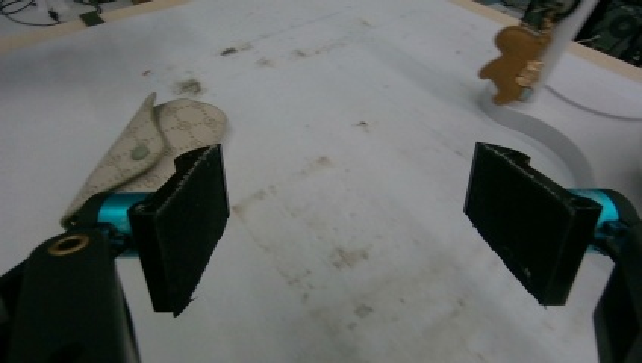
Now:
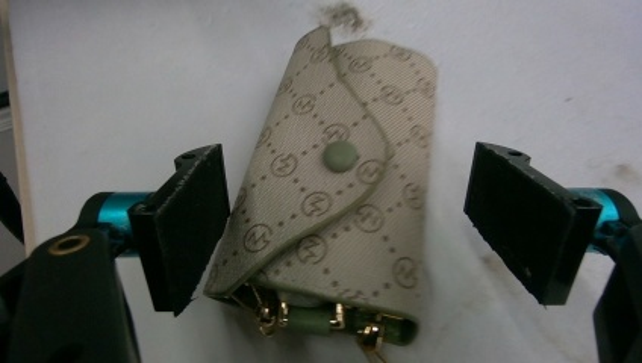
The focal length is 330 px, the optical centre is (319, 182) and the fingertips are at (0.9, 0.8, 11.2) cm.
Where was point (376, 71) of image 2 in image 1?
[178, 114]
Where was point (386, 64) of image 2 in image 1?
[185, 111]
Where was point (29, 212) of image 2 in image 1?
out of view
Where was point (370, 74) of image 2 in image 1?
[174, 116]
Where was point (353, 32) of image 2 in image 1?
[194, 96]
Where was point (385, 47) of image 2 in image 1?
[189, 102]
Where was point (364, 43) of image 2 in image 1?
[180, 100]
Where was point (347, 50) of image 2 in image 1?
[168, 104]
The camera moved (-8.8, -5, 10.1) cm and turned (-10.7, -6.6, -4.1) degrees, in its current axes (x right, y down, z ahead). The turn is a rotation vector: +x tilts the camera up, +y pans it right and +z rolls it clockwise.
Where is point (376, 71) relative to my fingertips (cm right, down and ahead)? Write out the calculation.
Match in image 1: (178, 114)
Lens distortion: small
With the camera's turn undone = (178, 114) rotated by (10.7, 6.6, 4.1) degrees = (222, 42)
Disparity in x = 222 - 376 = -154 px
Pixels from centre = 222 - 319 = -97 px
Depth = (focal length × move right - pixels from centre × move ahead) / disparity = (330 × (-8.8) - (-97) × 10.1) / (-154) = (-2904 - (-979.7)) / (-154) = -1924.3 / (-154) = 12.5 cm
Right of the camera = (x - centre x) × depth / focal length = (376 - 319) × 12.5 / 330 = 2.2 cm
Down from the camera = (y - centre y) × depth / focal length = (71 - 182) × 12.5 / 330 = -4.2 cm
From the fingertips = (right, down, depth) - fingertips = (2.2, -4.2, 12.5) - (0.9, 0.8, 11.2) = (1.3, -5.0, 1.3) cm
If I closed now, would that point be between the fingertips? no
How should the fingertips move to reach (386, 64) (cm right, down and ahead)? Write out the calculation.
Match in image 1: (185, 111)
Lens distortion: small
With the camera's turn undone = (185, 111) rotated by (10.7, 6.6, 4.1) degrees = (228, 39)
Disparity in x = 228 - 386 = -158 px
Pixels from centre = 228 - 319 = -91 px
Depth = (focal length × move right - pixels from centre × move ahead) / disparity = (330 × (-8.8) - (-91) × 10.1) / (-158) = (-2904 - (-919.1)) / (-158) = -1984.9 / (-158) = 12.6 cm
Right of the camera = (x - centre x) × depth / focal length = (386 - 319) × 12.6 / 330 = 2.6 cm
Down from the camera = (y - centre y) × depth / focal length = (64 - 182) × 12.6 / 330 = -4.5 cm
From the fingertips = (right, down, depth) - fingertips = (2.6, -4.5, 12.6) - (0.9, 0.8, 11.2) = (1.7, -5.3, 1.4) cm
If I closed now, would that point be between the fingertips? no
